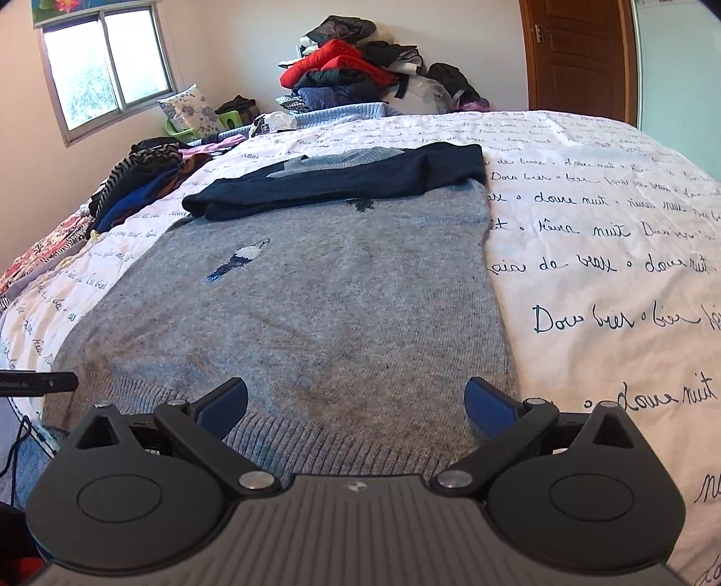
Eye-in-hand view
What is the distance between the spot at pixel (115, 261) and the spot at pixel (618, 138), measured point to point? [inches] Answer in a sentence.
The spot at pixel (115, 261) and the spot at pixel (618, 138) are 38 inches apart.
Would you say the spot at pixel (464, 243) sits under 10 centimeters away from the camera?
Nope.
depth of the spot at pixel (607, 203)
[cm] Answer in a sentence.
From the viewpoint of this photo, the spot at pixel (607, 203) is 29 centimeters away.
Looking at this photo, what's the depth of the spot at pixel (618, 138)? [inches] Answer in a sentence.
The spot at pixel (618, 138) is at a depth of 19 inches.
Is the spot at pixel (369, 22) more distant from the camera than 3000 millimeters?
Nope.
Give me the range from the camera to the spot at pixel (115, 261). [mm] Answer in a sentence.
In camera coordinates, the spot at pixel (115, 261) has a depth of 423 millimeters.
